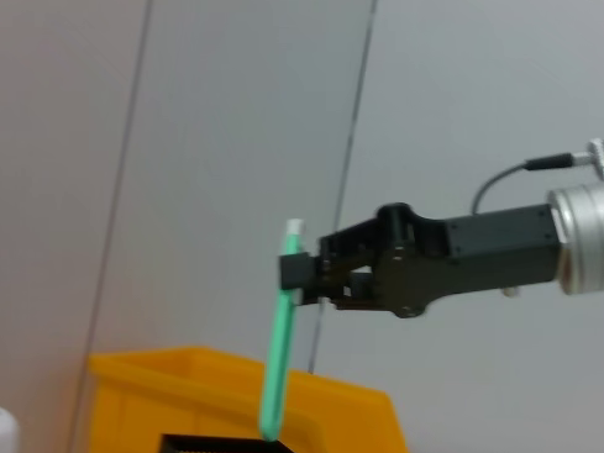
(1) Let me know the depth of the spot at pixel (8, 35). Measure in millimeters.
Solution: 477 mm.
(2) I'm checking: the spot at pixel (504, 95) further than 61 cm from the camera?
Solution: Yes.
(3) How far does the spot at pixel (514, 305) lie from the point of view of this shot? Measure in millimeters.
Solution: 867 mm.
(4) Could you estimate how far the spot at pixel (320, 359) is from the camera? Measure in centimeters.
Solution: 94.8 cm.
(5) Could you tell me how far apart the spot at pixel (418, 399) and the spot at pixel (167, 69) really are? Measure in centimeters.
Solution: 50.0 cm.
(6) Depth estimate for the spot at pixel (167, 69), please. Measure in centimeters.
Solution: 62.4 cm.
